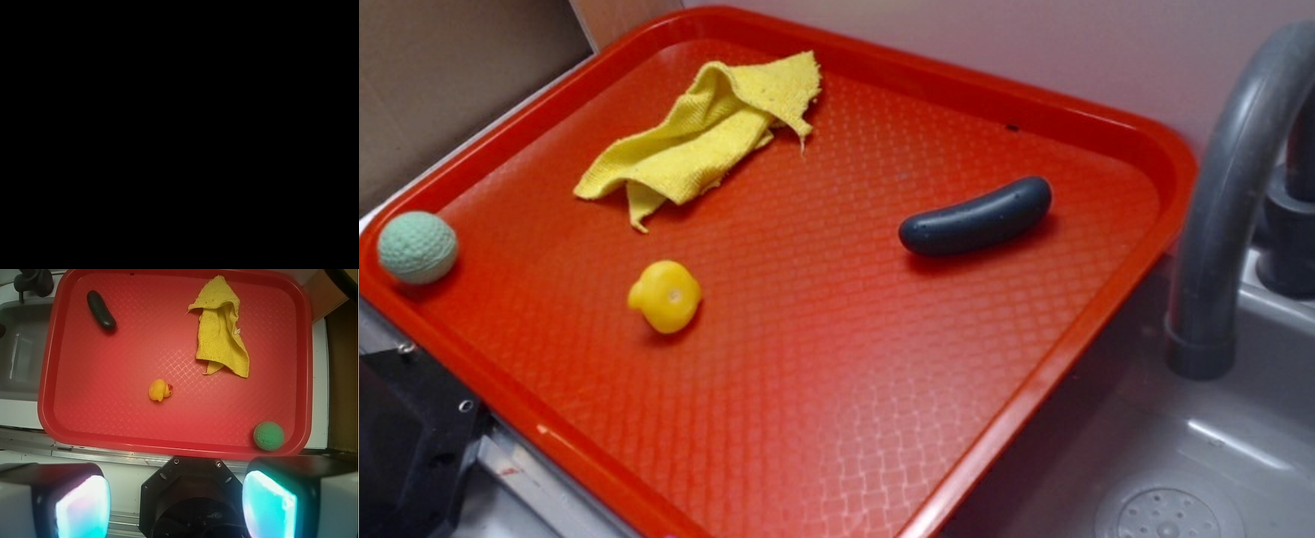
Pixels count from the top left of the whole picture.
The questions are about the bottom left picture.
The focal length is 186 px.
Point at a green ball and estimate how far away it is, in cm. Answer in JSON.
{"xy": [269, 436], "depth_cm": 25.4}
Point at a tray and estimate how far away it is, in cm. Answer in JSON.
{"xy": [112, 421], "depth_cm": 28.2}
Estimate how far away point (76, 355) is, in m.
0.288
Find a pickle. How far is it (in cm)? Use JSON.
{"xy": [101, 310], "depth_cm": 27.2}
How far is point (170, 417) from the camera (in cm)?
28.1
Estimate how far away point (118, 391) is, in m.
0.284
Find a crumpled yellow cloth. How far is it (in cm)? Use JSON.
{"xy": [221, 327], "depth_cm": 28.2}
